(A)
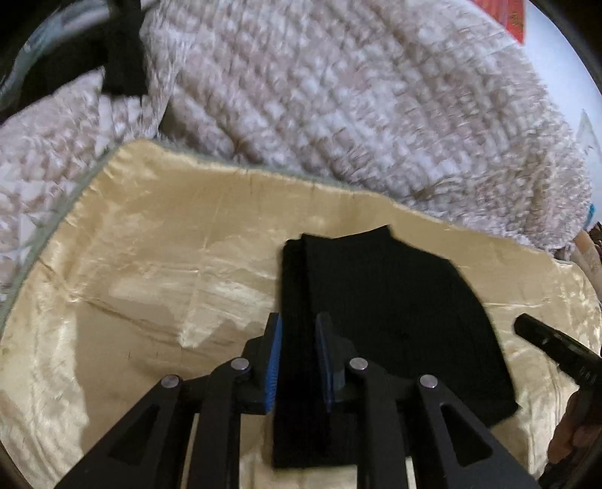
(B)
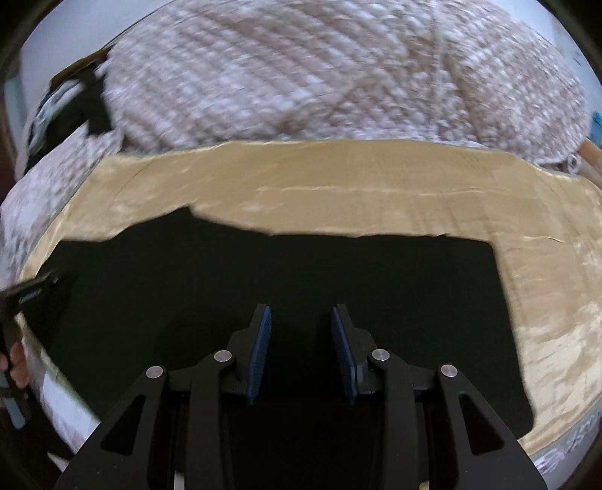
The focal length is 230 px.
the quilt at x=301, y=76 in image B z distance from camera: 35.1 centimetres
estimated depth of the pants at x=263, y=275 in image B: 17.1 centimetres
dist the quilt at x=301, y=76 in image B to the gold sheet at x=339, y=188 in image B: 28.1 centimetres
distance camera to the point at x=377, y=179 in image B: 27.4 centimetres
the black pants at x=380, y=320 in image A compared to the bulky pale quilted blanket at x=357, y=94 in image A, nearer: the black pants
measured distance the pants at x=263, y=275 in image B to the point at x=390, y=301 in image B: 9.2 centimetres
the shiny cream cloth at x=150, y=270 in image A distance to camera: 17.1 centimetres
